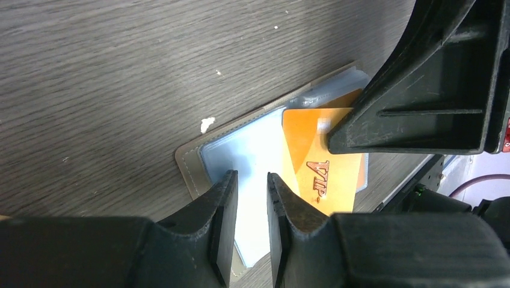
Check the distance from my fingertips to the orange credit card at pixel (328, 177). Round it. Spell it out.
Six centimetres.

